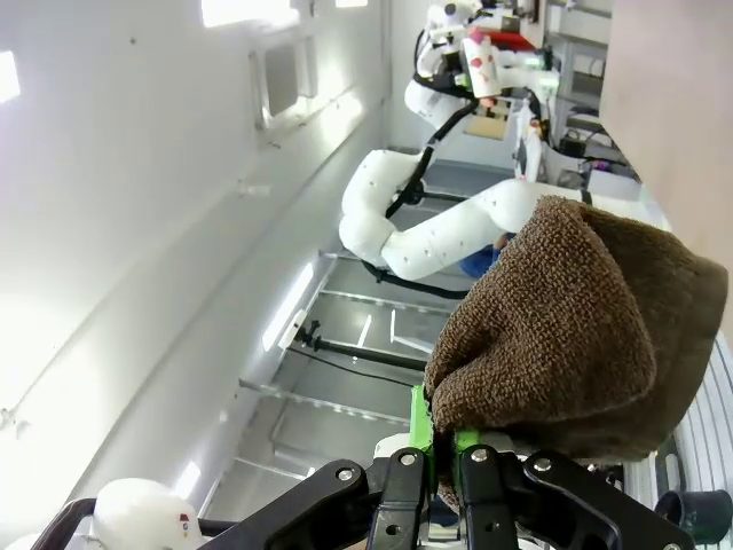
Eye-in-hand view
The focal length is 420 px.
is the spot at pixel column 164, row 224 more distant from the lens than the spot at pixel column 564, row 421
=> Yes
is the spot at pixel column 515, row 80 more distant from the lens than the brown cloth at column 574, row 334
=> Yes
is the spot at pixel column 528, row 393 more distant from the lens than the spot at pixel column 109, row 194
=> No
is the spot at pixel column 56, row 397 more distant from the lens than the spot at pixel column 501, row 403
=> Yes
